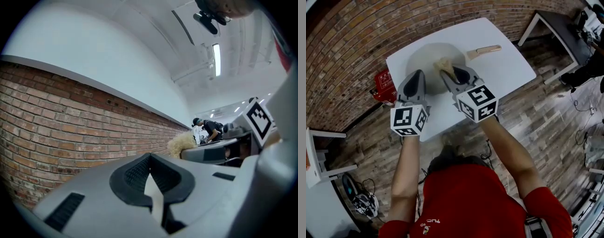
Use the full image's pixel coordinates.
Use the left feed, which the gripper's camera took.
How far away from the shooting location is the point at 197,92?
290.1 cm

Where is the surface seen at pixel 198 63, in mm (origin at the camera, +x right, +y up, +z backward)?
(1699, 1906, -1727)

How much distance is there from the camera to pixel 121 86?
57.1 cm

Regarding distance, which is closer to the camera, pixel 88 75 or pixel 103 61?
pixel 88 75

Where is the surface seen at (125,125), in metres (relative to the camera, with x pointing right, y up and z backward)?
(-0.230, -0.068, -0.687)

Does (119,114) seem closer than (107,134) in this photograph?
No

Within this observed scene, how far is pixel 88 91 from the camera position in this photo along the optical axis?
46.6cm

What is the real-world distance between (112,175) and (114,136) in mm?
601

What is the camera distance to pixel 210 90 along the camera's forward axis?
8.217 feet

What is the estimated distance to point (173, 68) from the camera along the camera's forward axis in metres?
1.972

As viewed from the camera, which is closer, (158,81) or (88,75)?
(88,75)

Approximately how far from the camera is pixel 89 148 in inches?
15.66

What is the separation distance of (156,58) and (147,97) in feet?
5.114

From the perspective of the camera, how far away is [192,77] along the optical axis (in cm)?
218.2

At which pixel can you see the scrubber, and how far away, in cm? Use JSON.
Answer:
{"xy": [181, 143], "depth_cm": 12.3}

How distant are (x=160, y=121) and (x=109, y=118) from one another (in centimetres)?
82.1

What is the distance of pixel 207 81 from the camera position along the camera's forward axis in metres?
2.251

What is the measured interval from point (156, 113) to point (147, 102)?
0.291 metres
